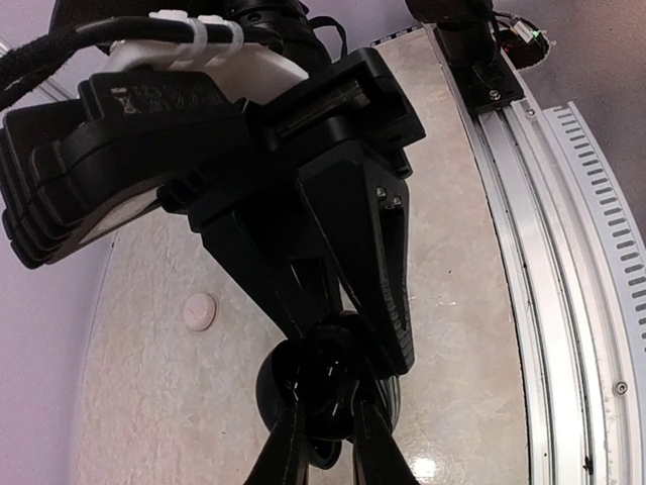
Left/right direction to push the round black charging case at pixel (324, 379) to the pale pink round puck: left.
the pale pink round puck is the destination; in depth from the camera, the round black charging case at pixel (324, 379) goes farther
